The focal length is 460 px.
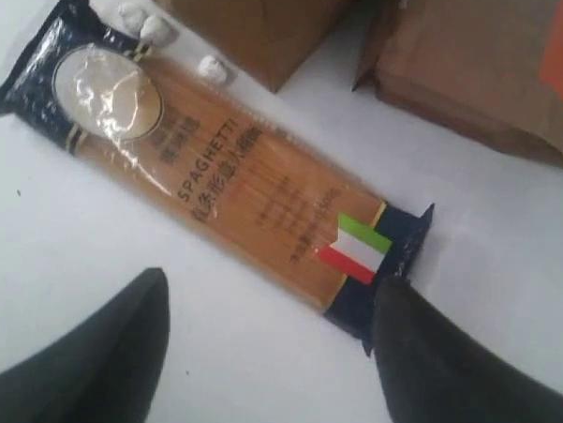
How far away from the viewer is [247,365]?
0.966ft

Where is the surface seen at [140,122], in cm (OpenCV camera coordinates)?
(-9.2, -5.8, 29.9)

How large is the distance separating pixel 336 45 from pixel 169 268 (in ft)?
0.64

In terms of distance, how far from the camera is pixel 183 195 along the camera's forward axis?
293mm

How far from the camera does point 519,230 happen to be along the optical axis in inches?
11.99

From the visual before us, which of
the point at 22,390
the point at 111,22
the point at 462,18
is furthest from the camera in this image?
the point at 111,22

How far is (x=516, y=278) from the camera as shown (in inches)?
11.80

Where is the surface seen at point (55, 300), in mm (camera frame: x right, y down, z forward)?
(-147, 58, 303)

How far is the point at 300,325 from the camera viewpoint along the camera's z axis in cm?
29.7

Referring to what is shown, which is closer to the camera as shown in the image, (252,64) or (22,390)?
(22,390)

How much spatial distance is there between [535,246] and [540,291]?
2.8 cm

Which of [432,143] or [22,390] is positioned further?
[432,143]

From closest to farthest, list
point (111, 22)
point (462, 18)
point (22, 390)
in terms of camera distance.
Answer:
point (22, 390), point (462, 18), point (111, 22)

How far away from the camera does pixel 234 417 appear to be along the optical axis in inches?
11.41

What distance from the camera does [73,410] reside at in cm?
6.9

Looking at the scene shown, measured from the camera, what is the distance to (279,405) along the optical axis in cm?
29.1

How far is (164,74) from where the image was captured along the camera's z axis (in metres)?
0.31

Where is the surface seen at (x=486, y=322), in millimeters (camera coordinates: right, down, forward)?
(128, 69, 295)

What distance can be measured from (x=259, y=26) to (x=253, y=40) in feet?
0.04

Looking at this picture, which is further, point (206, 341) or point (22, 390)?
point (206, 341)

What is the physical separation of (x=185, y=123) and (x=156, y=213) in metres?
0.06

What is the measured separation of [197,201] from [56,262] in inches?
4.10

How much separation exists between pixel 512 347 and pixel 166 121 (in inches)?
10.23
